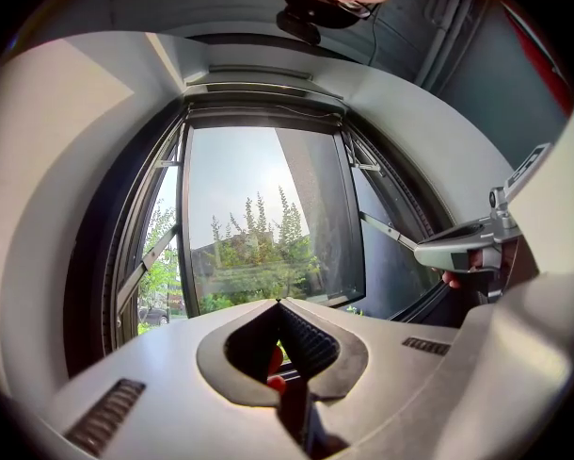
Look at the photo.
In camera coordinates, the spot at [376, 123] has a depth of 43.6cm.
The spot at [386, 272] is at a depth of 49.3cm.
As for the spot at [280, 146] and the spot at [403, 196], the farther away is the spot at [280, 146].
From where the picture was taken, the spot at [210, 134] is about 44.7cm away.
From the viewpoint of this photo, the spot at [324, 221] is 57.3cm away.
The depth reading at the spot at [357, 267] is 56.4cm.
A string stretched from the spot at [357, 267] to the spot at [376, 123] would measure 60.1cm.
